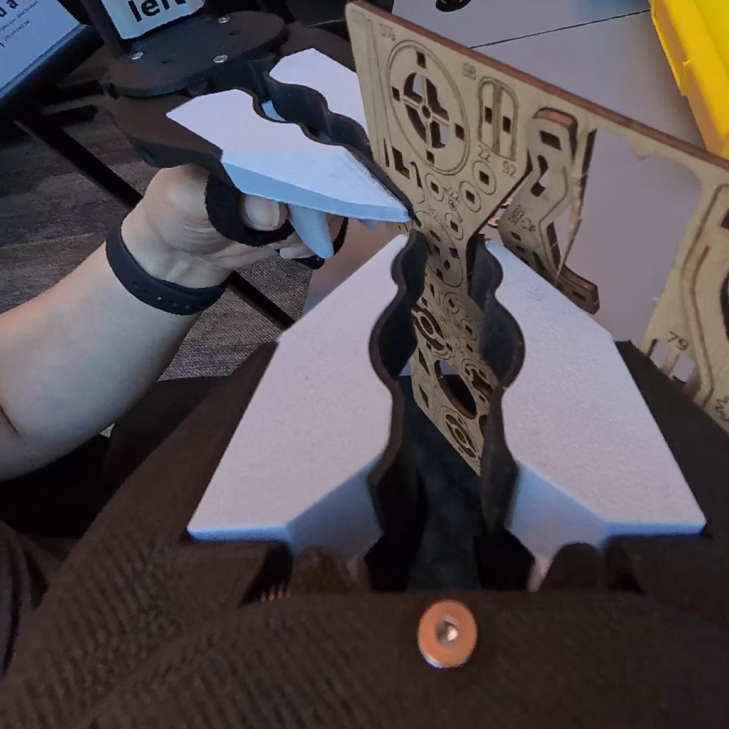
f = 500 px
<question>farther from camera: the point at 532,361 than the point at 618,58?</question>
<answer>No.</answer>
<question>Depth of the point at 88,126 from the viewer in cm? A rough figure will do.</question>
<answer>It's roughly 213 cm from the lens.</answer>
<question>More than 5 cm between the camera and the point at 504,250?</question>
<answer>Yes.</answer>
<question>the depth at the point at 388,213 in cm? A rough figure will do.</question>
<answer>14 cm.</answer>
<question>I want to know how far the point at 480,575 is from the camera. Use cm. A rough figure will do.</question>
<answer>It's 21 cm away.</answer>
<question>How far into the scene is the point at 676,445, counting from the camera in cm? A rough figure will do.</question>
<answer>Somewhere near 7 cm.</answer>
